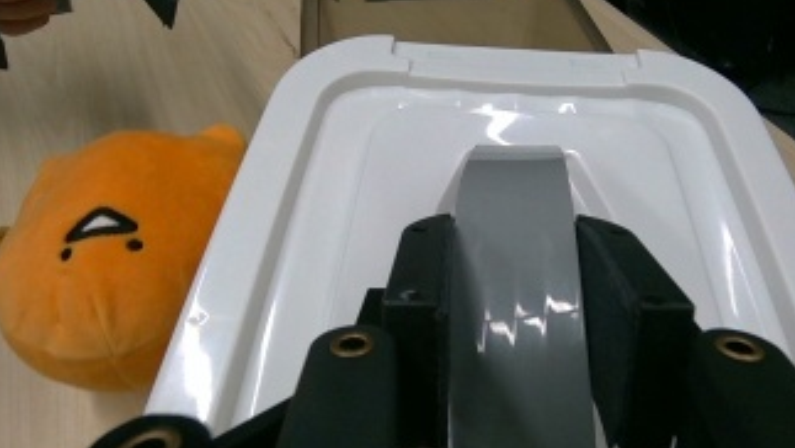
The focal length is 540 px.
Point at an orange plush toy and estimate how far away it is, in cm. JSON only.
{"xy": [102, 242], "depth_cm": 22.4}
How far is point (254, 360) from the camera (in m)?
0.127
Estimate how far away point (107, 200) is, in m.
0.233
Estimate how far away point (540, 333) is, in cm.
8.5
